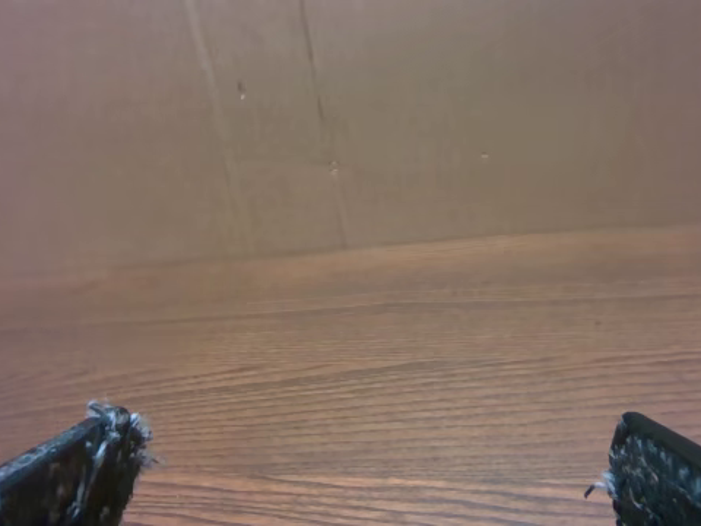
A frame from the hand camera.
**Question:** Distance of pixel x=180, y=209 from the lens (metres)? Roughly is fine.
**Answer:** Maybe 0.70 m.

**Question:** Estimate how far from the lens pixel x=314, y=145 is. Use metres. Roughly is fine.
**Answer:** Depth: 0.61 m.

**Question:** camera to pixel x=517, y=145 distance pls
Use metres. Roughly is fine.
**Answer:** Roughly 0.56 m.

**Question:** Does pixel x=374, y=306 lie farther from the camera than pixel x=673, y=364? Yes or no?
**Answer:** Yes

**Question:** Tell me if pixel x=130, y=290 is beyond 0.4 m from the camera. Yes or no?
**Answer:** Yes

